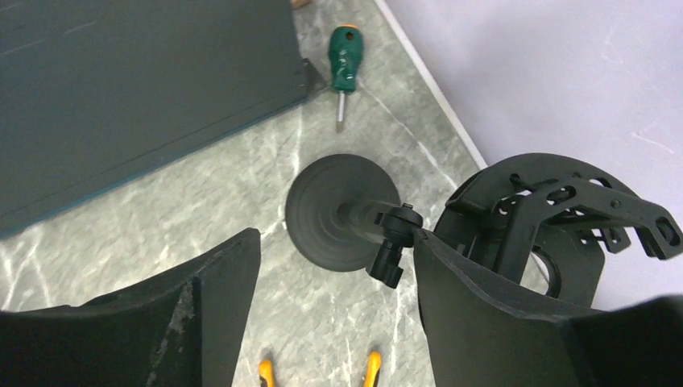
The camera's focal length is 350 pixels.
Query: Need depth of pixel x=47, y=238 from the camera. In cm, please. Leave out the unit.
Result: 28.8
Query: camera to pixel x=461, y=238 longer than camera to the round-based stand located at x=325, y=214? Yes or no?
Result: No
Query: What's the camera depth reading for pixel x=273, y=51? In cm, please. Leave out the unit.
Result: 25.8
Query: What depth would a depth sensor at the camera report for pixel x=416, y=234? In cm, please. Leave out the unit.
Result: 13.8
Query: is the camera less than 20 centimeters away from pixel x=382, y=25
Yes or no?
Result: No
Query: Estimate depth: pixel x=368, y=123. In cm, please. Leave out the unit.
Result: 34.8
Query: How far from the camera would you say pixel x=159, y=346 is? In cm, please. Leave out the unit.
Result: 7.2
